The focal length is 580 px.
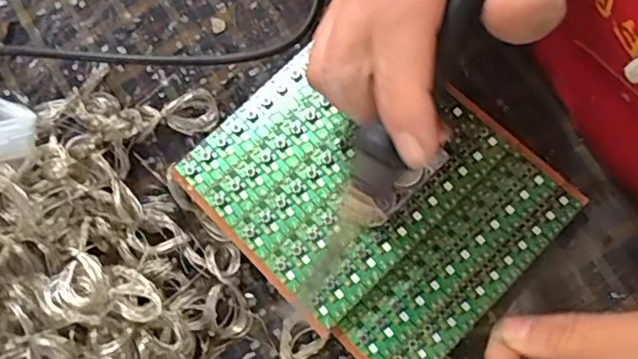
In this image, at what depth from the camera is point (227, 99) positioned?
1.018ft

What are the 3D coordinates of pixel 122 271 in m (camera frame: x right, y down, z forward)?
(-0.090, 0.042, 0.266)

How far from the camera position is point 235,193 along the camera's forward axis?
0.906 ft

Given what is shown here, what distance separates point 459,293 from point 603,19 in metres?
0.133

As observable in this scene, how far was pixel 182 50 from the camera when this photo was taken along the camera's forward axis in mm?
319

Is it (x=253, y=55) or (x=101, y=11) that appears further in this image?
(x=101, y=11)

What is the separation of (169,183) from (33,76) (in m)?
0.108

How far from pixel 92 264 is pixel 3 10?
174 mm

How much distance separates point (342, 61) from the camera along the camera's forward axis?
20.3 cm

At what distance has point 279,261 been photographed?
0.266m

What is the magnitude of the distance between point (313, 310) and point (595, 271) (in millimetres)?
140

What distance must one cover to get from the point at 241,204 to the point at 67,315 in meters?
0.087

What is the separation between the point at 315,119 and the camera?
0.927 feet

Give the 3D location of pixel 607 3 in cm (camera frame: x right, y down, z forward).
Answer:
(11.1, -6.8, 22.4)

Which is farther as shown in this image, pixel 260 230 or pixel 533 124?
pixel 533 124

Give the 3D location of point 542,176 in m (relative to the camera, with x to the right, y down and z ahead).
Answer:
(0.105, -0.001, 0.274)

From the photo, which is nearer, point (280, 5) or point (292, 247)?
point (292, 247)

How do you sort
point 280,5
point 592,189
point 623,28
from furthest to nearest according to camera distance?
point 280,5
point 592,189
point 623,28

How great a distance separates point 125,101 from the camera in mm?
314

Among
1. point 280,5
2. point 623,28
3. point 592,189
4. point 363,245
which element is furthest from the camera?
point 280,5

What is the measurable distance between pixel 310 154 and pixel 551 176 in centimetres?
11.5

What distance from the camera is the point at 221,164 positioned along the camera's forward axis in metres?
0.281

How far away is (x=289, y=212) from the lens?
272 mm
